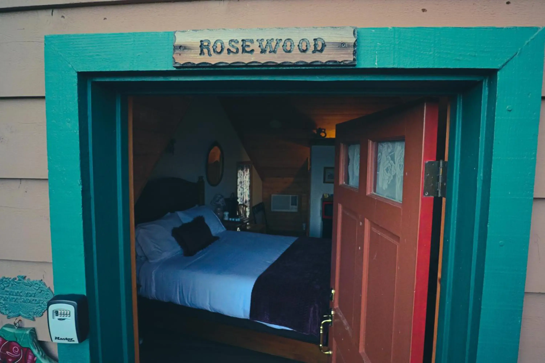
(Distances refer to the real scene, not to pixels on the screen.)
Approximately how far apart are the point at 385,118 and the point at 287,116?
4.48m

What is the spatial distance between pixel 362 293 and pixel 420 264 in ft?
1.52

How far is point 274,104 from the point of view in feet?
17.2

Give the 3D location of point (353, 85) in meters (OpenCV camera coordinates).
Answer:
(0.25, -0.29, 0.94)

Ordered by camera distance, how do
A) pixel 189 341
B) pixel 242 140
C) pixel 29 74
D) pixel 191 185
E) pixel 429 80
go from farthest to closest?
1. pixel 242 140
2. pixel 191 185
3. pixel 189 341
4. pixel 29 74
5. pixel 429 80

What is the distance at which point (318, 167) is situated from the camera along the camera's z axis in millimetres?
6375

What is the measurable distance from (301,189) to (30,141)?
666cm

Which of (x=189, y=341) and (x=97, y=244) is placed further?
(x=189, y=341)

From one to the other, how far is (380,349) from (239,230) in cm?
410

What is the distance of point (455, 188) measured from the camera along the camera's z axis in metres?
0.94

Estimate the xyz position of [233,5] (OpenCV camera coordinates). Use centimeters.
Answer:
(-12, -52, 92)

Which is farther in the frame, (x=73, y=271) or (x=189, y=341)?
(x=189, y=341)

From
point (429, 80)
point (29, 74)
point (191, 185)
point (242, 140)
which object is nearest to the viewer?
point (429, 80)

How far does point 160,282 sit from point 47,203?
7.17 ft

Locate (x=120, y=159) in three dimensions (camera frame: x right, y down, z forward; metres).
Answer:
(-0.55, -0.08, 1.12)

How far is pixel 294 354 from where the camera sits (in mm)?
2924

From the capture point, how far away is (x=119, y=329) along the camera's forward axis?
116 centimetres

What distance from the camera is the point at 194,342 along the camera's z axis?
10.4ft

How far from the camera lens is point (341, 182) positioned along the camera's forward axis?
70.4 inches

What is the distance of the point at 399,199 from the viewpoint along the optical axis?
1.15 metres

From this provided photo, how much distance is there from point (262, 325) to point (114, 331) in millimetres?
1924

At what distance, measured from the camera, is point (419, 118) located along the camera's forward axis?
3.21ft

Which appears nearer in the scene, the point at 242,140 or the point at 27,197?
the point at 27,197
